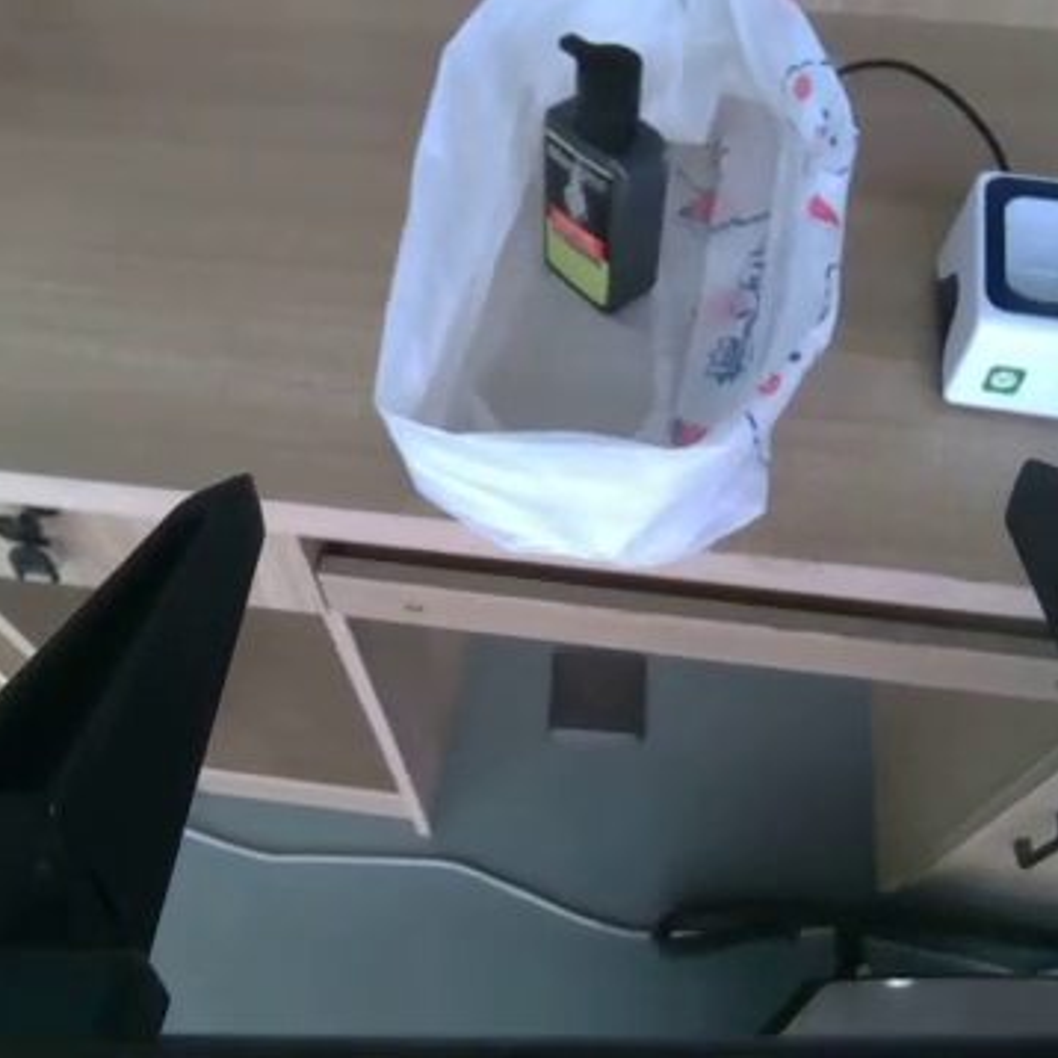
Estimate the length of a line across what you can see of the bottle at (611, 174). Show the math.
Real size ≈ 6.2 cm
Edge pixels: (545, 174), (666, 174)
Size in the image = 666 − 545 = 121 px
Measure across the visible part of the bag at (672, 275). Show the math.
Real size ≈ 19.1 cm
Edge pixels: (403, 241), (836, 297)
Size in the image = √((836 − 403)² + (297 − 241)²) = 437 px
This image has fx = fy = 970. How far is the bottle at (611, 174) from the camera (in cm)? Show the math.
Distance = focal length × real size / size in the image = 970 × 6.2 / 121 = 49.7 cm
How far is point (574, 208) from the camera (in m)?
0.491
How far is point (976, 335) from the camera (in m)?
0.467
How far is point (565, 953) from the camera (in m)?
1.012
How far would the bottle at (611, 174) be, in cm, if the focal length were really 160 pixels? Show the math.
Distance = focal length × real size / size in the image = 160 × 6.2 / 121 = 8.2 cm
